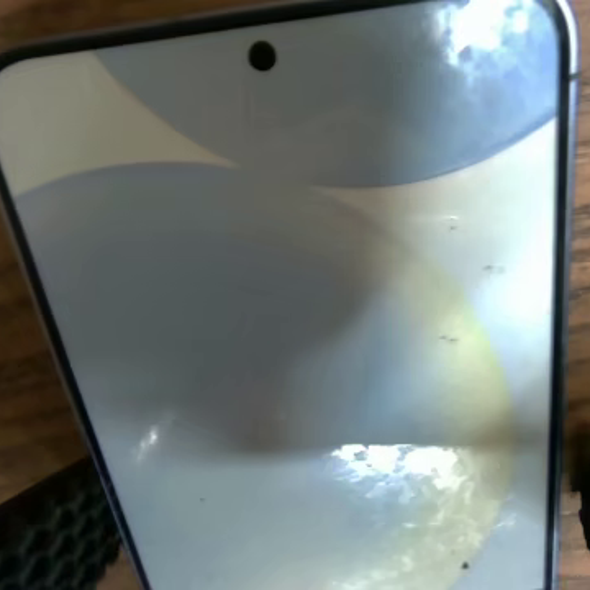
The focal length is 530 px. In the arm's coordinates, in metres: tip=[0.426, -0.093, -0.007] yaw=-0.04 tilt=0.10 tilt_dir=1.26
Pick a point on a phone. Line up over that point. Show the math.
Phone: at (279, 169)
Going straight down, the gripper lands at: (328, 484)
Gap right in the picture ≈ -0.006 m
Gap up in the picture ≈ 0.057 m
Picture right, in the arm's axes = (cos(yaw), sin(yaw)) = (cos(-0.04), sin(-0.04)) = (0.999, -0.040)
Picture up, in the arm's axes = (-sin(yaw), cos(yaw)) = (0.040, 0.999)
Move = gap right × picture right + gap up × picture up = -0.006 × (0.999, -0.040) + 0.057 × (0.040, 0.999) = (-0.004, 0.057) m
New position = tip + move = (0.426, -0.093) + (-0.004, 0.057) = (0.422, -0.036) m
Length of the move = √((-0.004)² + 0.057²) = 0.057 m
Lined up before moving (within 0.02 m)? 0.057 ≥ 0.02, so no
